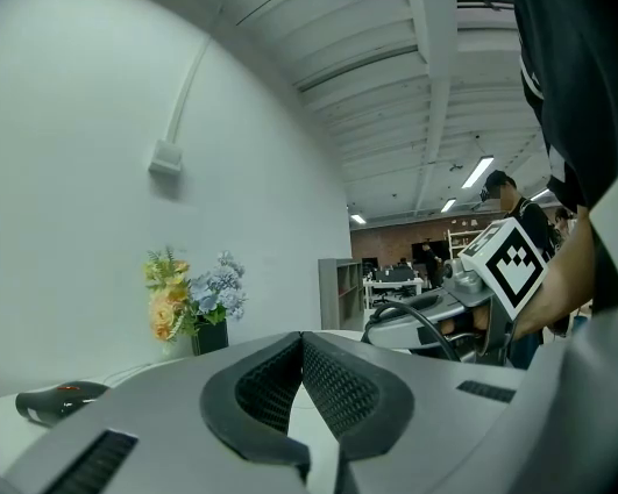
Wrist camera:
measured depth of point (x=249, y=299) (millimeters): 702
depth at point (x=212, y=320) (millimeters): 375
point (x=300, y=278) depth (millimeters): 1064
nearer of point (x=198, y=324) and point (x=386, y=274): point (x=198, y=324)
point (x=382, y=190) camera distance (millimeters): 3391
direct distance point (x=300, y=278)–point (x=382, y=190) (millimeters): 3117
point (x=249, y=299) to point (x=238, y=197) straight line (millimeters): 444
